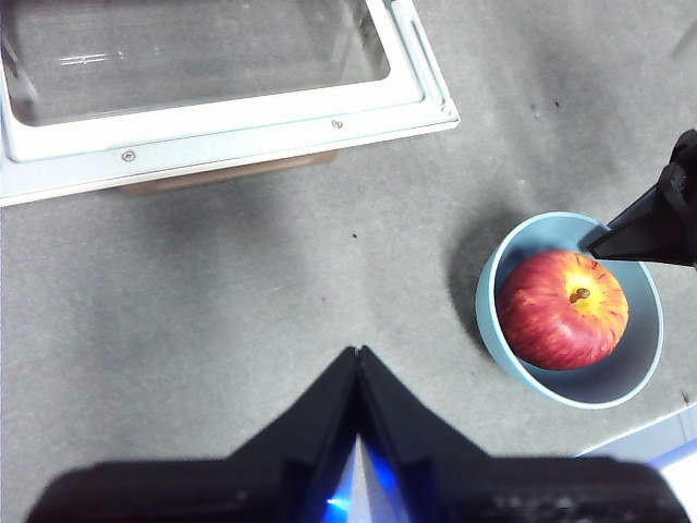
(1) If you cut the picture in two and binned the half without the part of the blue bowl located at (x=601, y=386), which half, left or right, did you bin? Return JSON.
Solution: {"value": "left"}
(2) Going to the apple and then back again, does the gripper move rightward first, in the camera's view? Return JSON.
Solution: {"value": "yes"}
